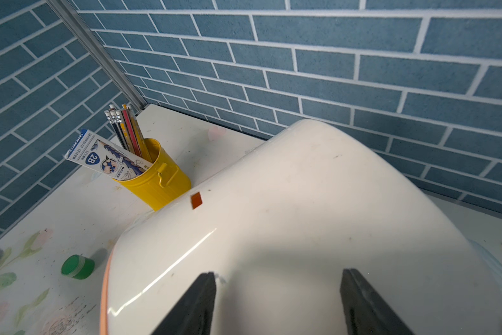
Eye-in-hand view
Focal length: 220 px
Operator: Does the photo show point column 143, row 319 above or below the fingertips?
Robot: below
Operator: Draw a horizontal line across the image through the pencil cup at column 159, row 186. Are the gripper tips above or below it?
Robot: below
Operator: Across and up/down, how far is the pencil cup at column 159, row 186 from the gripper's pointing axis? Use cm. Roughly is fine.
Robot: left: 21 centimetres / down: 13 centimetres
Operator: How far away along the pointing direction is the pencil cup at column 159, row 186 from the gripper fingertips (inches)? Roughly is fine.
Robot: around 10 inches
